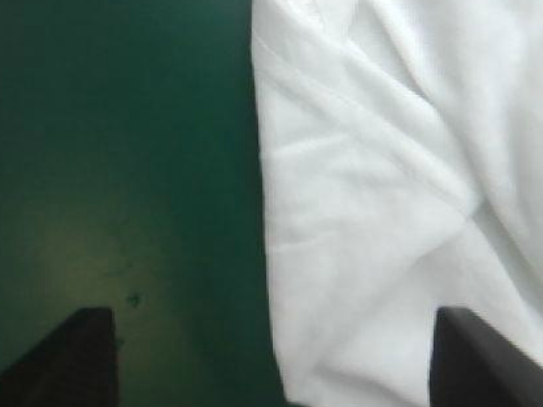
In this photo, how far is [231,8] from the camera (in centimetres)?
16.7

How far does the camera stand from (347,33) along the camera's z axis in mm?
164

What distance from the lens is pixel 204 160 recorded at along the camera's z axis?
0.18m

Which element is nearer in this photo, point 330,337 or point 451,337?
point 451,337

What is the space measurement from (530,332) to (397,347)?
1.38 inches

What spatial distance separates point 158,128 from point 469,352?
0.346 feet

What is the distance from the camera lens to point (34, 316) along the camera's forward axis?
7.40 inches

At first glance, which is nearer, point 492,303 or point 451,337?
point 451,337

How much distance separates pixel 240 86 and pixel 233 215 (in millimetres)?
35

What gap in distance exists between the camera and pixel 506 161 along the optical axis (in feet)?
0.55

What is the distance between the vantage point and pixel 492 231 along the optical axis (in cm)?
17.5

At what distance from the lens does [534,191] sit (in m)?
0.17

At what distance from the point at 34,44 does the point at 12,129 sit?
0.94 inches

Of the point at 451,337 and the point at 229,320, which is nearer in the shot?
the point at 451,337

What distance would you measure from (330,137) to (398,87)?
2.2cm

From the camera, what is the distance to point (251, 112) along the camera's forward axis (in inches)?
6.79

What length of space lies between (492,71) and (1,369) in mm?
159

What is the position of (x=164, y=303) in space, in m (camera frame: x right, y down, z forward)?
(-0.030, 0.028, 0.185)

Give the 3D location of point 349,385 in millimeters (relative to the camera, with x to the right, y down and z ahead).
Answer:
(22, 51, 185)

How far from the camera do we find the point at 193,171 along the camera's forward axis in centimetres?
17.7

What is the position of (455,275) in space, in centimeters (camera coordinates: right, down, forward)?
(4.9, 1.9, 17.5)
